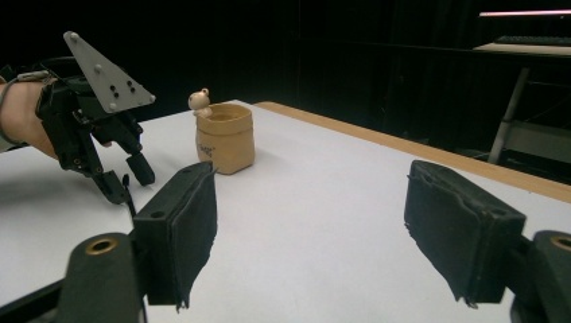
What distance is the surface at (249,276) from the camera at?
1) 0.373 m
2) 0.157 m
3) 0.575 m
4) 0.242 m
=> 4
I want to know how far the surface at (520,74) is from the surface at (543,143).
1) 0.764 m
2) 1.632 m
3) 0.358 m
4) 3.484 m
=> 3
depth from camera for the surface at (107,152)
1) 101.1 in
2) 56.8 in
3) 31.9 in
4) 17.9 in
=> 4
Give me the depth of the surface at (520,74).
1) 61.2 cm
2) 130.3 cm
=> 2
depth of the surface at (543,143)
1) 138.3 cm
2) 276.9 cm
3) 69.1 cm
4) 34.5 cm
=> 1
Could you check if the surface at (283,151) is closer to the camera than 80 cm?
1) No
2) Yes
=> 2
